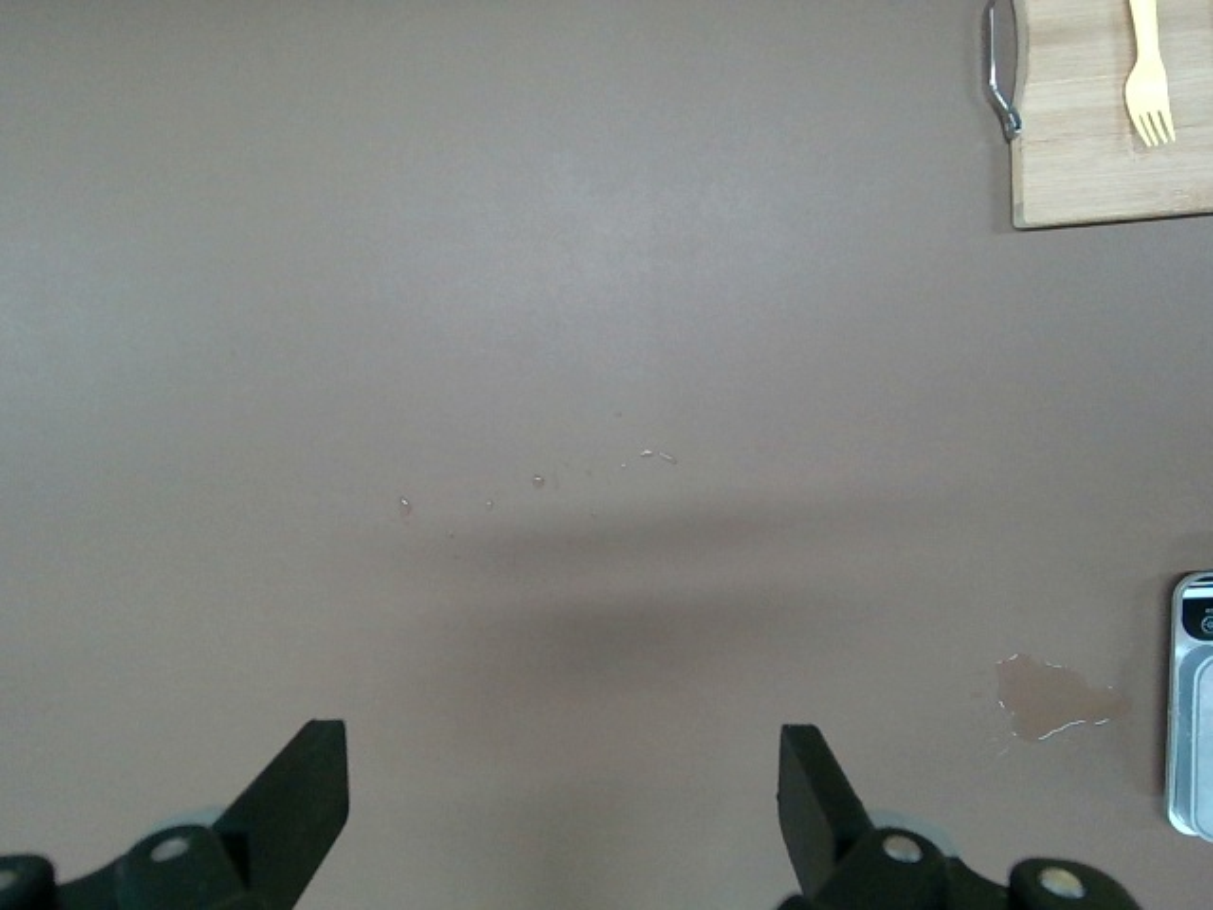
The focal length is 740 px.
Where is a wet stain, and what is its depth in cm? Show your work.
Location: (1047, 700)
Endpoints: (1000, 690), (1107, 721)
Span in pixels = sqrt((1107 - 1000)**2 + (721 - 690)**2) = 111 px
Actual span ~ 8.7 cm
Depth = focal length * actual span / span in pixels = 740 * 8.7 / 111 = 58.0 cm
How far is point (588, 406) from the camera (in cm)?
53.9
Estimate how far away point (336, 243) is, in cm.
52.7
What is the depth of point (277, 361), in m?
0.543
